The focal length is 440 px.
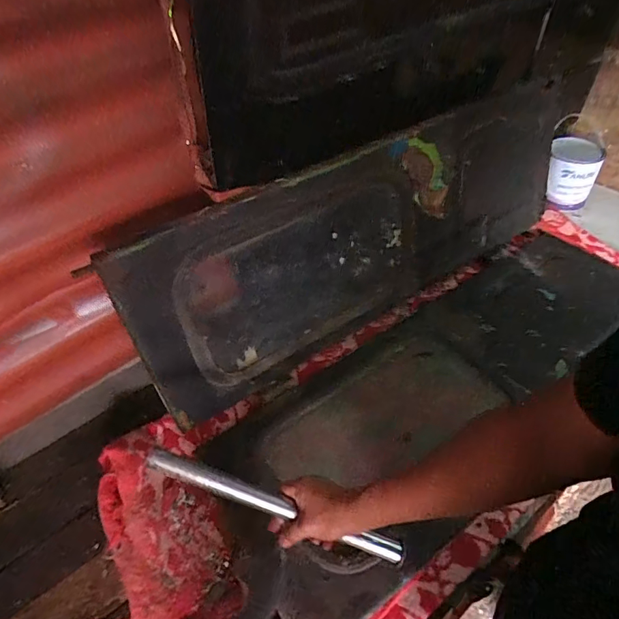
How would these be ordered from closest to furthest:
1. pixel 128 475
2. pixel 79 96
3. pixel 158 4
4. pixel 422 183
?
pixel 158 4
pixel 79 96
pixel 128 475
pixel 422 183

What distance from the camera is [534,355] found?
0.858 metres

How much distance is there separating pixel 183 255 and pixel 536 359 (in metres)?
0.679

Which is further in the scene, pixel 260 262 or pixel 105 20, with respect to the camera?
pixel 260 262

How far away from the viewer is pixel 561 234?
3.567ft

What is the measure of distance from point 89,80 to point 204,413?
20.93 inches

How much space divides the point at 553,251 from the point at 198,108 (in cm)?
87.0

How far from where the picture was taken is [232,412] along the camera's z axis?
2.697ft

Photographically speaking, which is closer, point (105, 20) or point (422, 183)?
point (105, 20)

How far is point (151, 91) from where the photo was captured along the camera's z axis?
578 mm

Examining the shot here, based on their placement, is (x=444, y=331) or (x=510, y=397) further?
(x=444, y=331)

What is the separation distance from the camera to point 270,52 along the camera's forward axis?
589 millimetres

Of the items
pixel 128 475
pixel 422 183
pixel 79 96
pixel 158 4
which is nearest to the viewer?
pixel 158 4

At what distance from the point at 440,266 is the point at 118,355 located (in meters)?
0.700

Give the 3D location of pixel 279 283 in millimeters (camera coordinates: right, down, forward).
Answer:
(-50, -44, 740)

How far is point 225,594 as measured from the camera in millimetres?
621

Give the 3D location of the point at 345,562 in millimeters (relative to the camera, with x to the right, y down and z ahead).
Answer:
(51, 358, 633)

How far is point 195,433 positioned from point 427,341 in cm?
47.5

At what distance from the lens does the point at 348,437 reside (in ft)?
2.435

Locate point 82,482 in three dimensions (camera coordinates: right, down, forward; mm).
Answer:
(-416, 316, 822)

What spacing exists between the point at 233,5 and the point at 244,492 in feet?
2.007

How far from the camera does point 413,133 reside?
0.779 metres

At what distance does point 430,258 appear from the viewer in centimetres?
99.8
